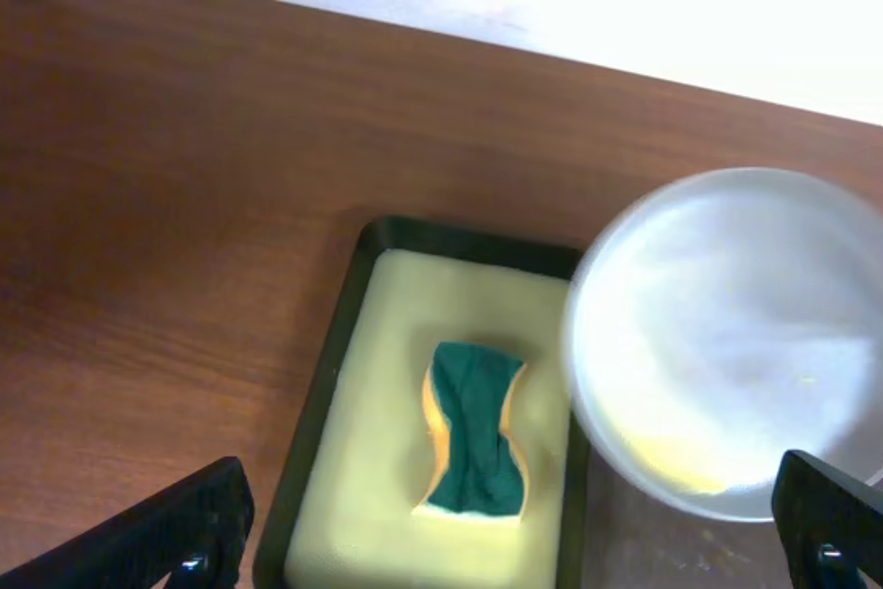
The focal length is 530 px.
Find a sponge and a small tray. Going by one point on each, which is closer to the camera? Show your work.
Sponge: pixel (479, 480), depth ~ 33.9 cm
Small tray: pixel (393, 231), depth ~ 43.0 cm
Comparison: 33.9 < 43.0
Closer: sponge
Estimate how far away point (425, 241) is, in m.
0.436
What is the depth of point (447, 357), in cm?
37.5
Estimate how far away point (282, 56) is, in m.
0.548
